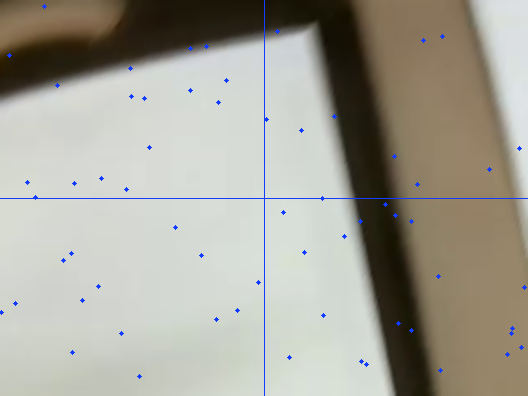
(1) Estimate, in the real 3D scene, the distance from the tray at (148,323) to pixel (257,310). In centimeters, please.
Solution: 5.1 cm
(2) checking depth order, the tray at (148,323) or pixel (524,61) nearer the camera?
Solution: the tray at (148,323)
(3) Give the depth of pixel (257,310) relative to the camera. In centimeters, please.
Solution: 27.9 cm
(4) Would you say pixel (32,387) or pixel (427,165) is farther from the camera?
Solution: pixel (427,165)
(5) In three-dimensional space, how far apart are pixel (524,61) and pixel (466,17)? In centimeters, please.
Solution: 4.4 cm
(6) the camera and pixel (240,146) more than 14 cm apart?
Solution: yes
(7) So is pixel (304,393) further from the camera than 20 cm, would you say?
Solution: yes
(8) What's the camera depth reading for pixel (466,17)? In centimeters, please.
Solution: 31.6 cm
